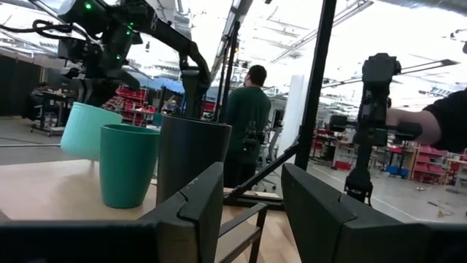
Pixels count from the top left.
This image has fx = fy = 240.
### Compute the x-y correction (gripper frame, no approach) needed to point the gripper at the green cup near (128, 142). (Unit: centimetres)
Aligning the claw with the green cup near (128, 142) in the gripper frame takes 14.2 centimetres to the left and 5.4 centimetres down.

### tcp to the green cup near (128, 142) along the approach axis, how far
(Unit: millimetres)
Approx. 173 millimetres.

